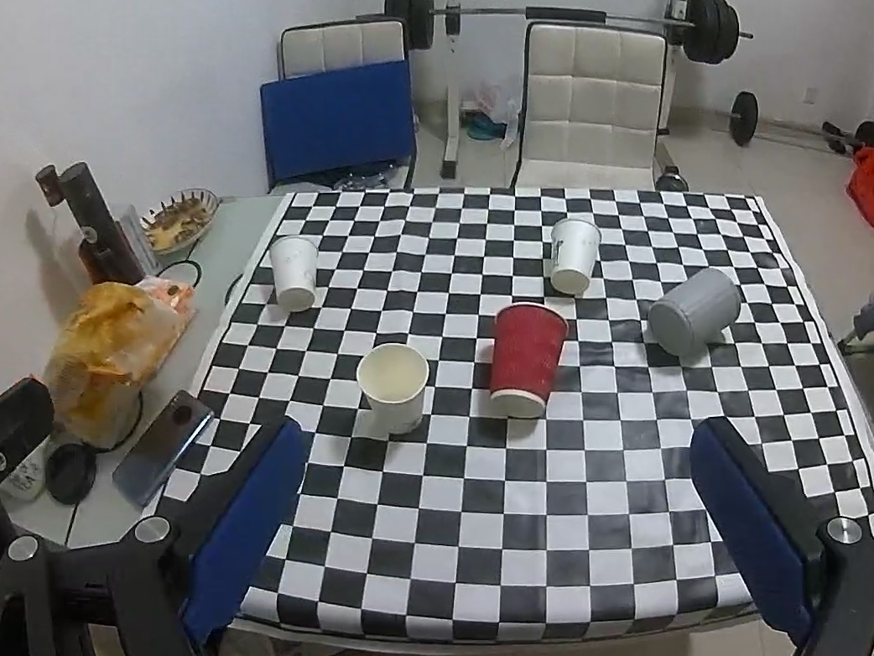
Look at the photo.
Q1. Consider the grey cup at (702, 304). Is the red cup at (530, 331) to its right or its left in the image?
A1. left

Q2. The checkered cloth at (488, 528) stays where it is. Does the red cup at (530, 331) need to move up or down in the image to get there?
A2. down

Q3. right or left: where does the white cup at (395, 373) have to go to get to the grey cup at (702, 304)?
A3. right

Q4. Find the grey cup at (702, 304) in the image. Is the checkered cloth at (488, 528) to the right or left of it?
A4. left

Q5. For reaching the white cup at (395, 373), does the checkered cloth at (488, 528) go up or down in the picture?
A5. up

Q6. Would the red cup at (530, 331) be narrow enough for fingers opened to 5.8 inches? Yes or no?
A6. yes

